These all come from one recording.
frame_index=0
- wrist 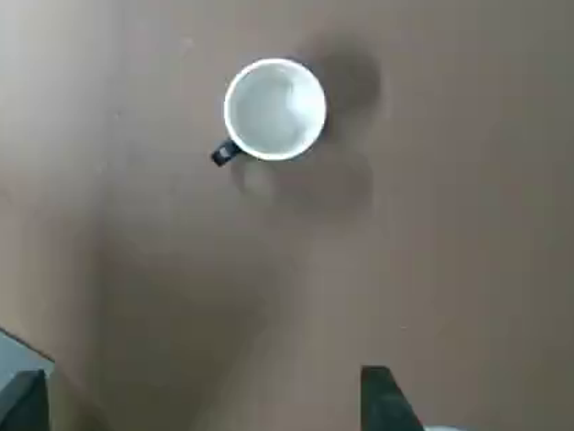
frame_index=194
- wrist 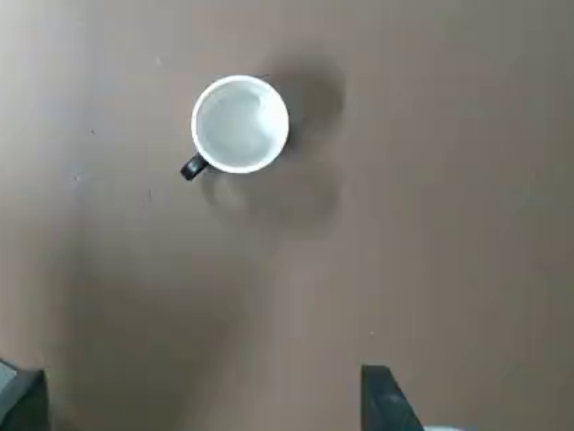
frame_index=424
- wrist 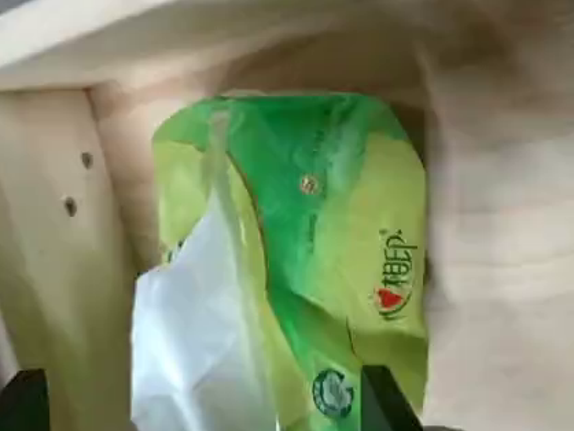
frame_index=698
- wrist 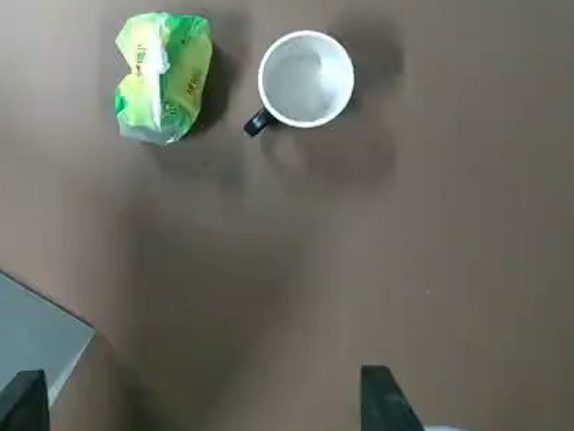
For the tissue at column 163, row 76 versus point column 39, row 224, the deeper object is point column 39, row 224.
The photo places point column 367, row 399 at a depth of 13.6cm.
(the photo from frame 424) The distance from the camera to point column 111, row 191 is 25.2cm.
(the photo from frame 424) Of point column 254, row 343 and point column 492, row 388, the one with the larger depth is point column 492, row 388.
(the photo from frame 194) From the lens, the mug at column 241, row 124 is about 59.0cm away.
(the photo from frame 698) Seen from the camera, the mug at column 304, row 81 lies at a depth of 60.3cm.
